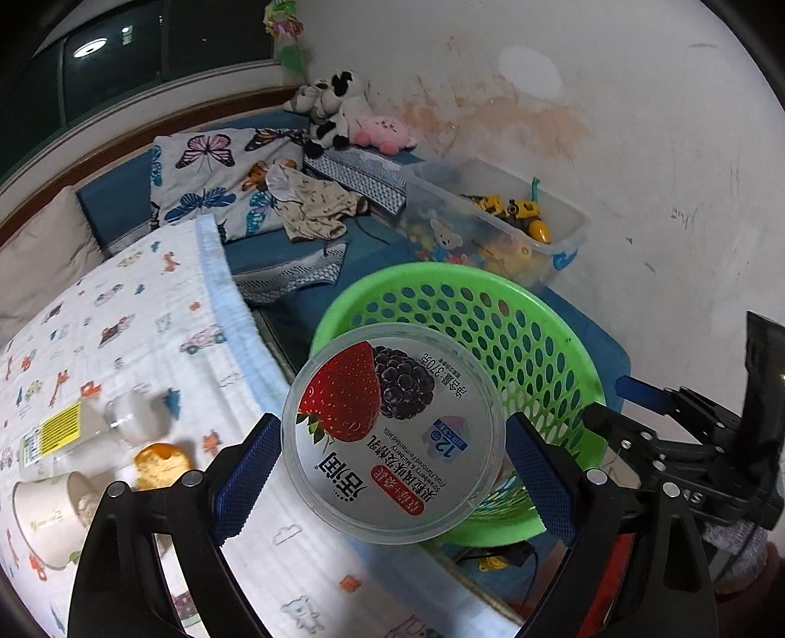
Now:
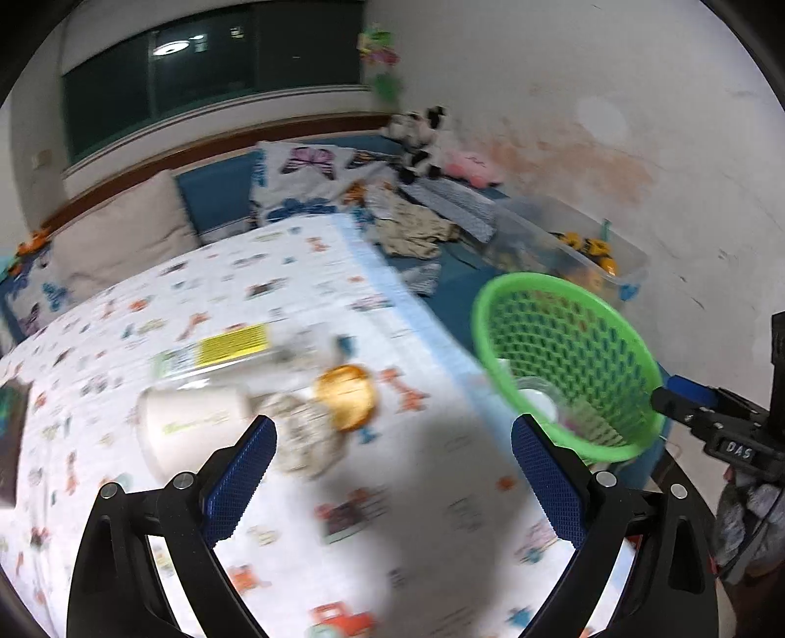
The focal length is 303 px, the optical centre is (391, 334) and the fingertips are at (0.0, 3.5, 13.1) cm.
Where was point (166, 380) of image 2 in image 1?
[27, 470]
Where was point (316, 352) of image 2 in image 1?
[122, 429]
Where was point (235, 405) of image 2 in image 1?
[66, 501]
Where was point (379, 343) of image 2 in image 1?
[204, 397]
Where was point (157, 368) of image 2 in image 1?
[22, 455]
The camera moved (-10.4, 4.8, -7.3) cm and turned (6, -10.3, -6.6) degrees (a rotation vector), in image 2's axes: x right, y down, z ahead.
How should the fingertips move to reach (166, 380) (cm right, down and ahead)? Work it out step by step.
Match in image 1: (27, 470)
Lens distortion: too large to triangulate
Depth by eye ~ 18.7 cm
Right of the camera ~ -17.7 cm
Down from the camera ~ 3.6 cm
Offset = (right, down, depth) - fingertips = (-17.7, 3.6, 18.7) - (0.0, 3.5, 13.1) = (-17.7, 0.1, 5.6) cm
If I closed now, would that point be between the fingertips? no
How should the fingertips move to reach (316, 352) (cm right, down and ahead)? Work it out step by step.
Match in image 1: (122, 429)
Lens distortion: too large to triangulate
Depth by eye ~ 23.6 cm
Right of the camera = (x - centre x) * depth / focal length = (316 - 391) * 23.6 / 303 = -5.8 cm
Down from the camera = (y - centre y) * depth / focal length = (352 - 334) * 23.6 / 303 = 1.4 cm
Offset = (right, down, depth) - fingertips = (-5.8, 1.4, 23.6) - (0.0, 3.5, 13.1) = (-5.8, -2.1, 10.5) cm
If I closed now, would that point be between the fingertips? no
